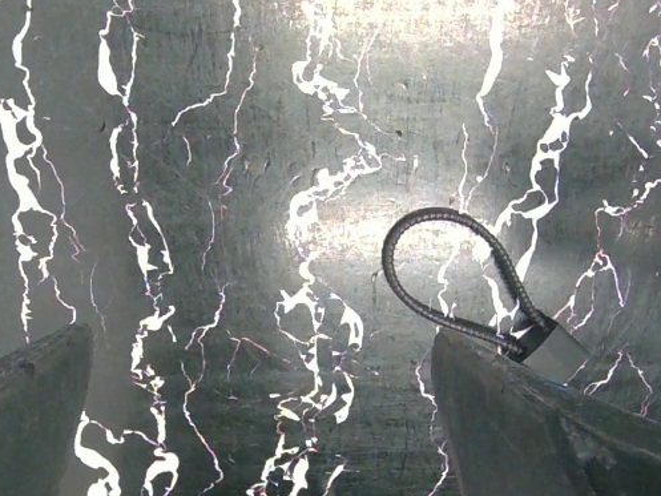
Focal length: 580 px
Prompt: Estimate how far from the lens the point at column 29, row 194 is. Tell me briefly.
Response: Roughly 294 mm from the viewpoint.

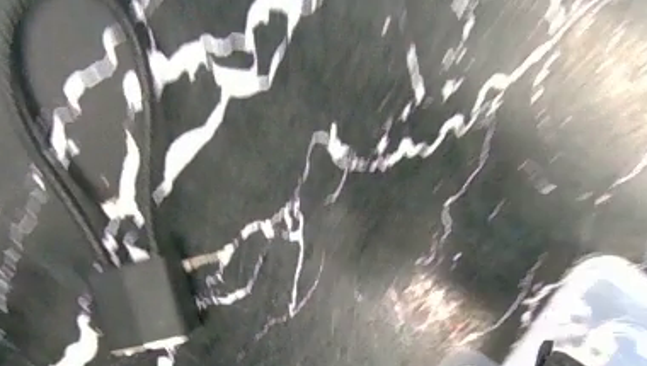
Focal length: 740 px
Prompt: Estimate how far from the lens the point at column 125, row 193 is. Tell me briefly.
Response: Roughly 281 mm from the viewpoint.

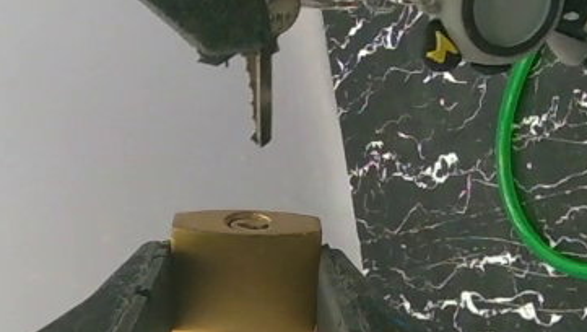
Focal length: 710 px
Prompt: Estimate how far from the lens the point at column 286, row 295 is. Tell me briefly.
Response: Roughly 137 mm from the viewpoint.

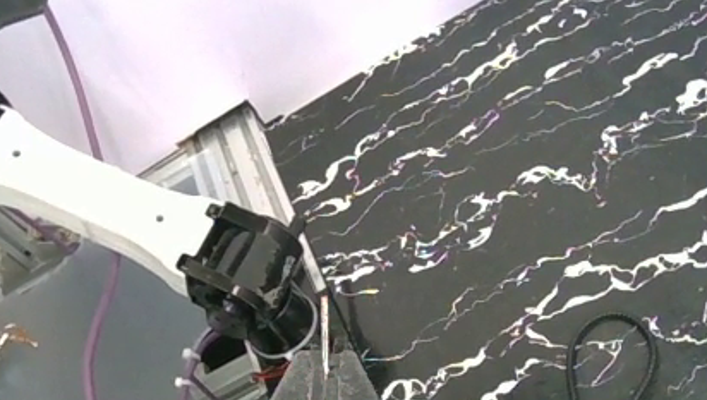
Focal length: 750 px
Prompt: Estimate how far from the lens the point at column 196, row 277 is. Tell me briefly.
Response: Roughly 521 mm from the viewpoint.

